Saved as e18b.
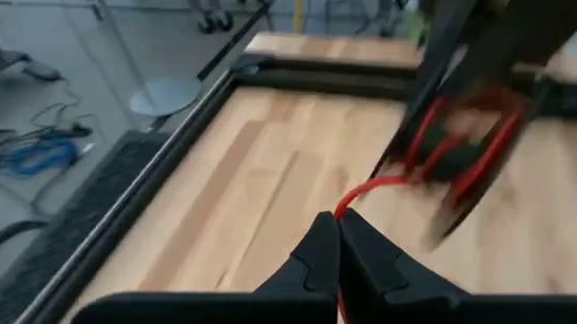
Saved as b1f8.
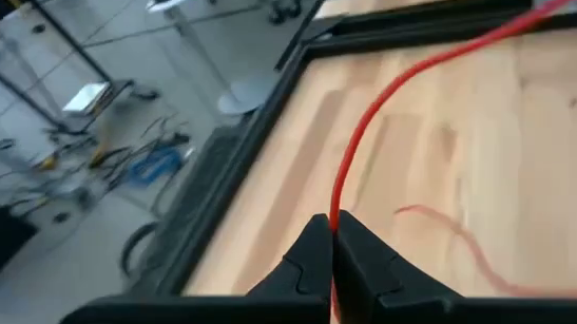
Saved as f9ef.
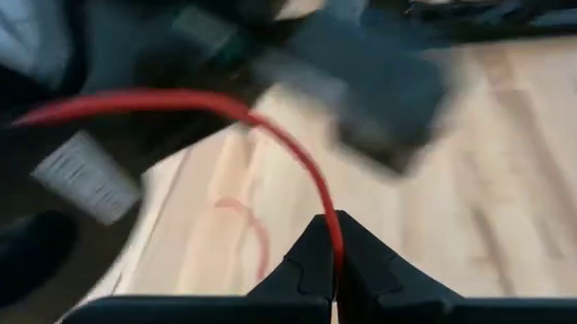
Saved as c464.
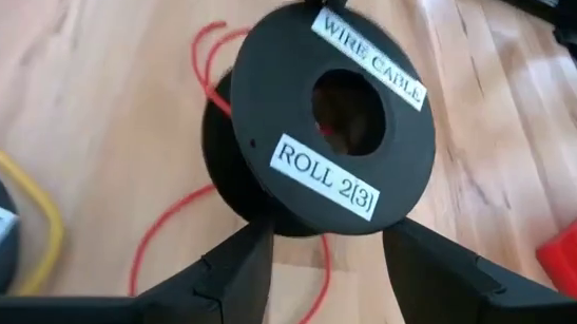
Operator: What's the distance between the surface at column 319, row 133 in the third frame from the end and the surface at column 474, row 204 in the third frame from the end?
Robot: 0.187 m
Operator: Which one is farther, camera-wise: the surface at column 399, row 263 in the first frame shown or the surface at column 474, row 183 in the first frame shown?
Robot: the surface at column 474, row 183 in the first frame shown
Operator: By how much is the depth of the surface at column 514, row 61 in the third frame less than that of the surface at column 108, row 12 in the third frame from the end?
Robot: 3.711 m
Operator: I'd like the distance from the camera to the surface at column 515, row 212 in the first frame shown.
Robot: 0.339 m
